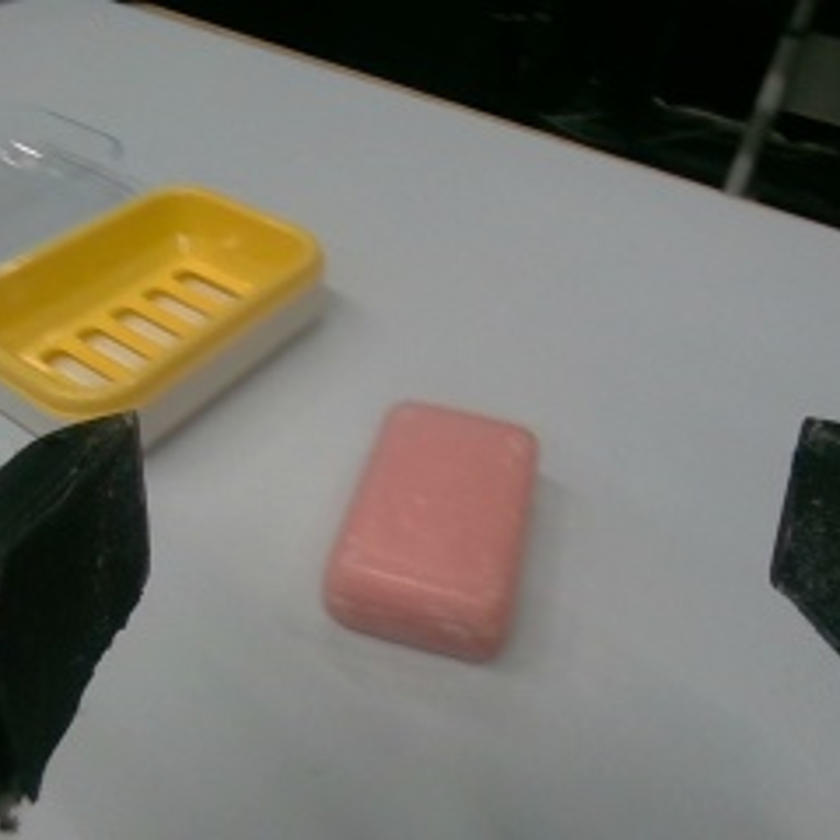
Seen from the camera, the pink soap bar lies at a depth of 8.2 inches.
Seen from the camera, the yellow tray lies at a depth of 12.0 inches.
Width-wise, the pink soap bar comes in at 1.9 inches.
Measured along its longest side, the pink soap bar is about 3.0 inches.
